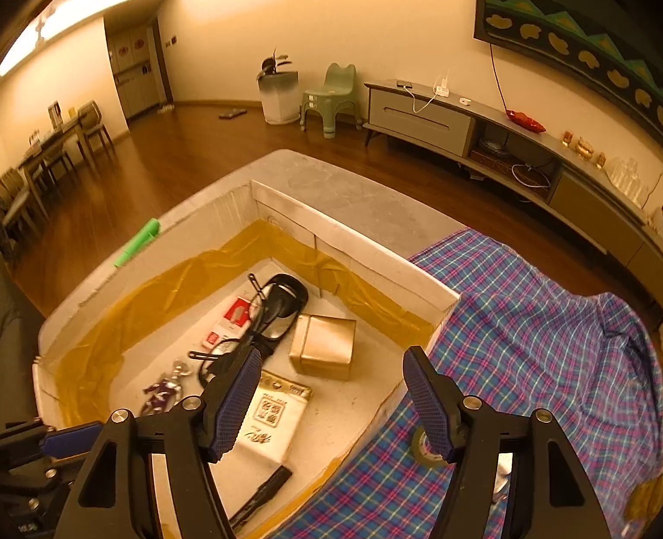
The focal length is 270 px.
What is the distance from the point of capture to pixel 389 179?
1339mm

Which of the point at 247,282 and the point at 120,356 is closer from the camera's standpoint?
the point at 120,356

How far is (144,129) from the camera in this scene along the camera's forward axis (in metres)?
2.74

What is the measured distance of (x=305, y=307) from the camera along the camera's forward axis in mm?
293

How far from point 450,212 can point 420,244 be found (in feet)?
3.07

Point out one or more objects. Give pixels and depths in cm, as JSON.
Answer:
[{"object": "gold tin", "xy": [325, 344], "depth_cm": 21.7}, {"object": "plaid cloth", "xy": [525, 334], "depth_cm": 25.2}, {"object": "white packet", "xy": [269, 420], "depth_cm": 19.2}, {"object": "black marker", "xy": [258, 497], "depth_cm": 15.7}, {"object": "white foam box", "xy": [353, 247], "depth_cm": 20.1}, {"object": "TV cabinet", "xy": [482, 131], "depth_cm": 116.2}]

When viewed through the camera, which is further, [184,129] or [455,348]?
[184,129]

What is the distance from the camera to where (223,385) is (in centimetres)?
8.1

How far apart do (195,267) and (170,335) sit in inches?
3.55

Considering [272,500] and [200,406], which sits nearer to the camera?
[200,406]

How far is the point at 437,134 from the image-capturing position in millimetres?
1186

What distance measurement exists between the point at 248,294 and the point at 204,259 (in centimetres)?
7.4

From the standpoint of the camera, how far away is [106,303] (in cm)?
17.8

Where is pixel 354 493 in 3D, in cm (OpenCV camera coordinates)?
(2.0, 19.1, 16.7)

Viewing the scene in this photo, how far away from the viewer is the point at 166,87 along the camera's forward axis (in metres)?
3.27

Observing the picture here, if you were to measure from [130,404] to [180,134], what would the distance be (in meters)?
2.81

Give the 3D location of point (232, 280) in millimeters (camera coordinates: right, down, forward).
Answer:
(-119, 12, 305)

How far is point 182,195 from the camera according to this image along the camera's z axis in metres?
1.34
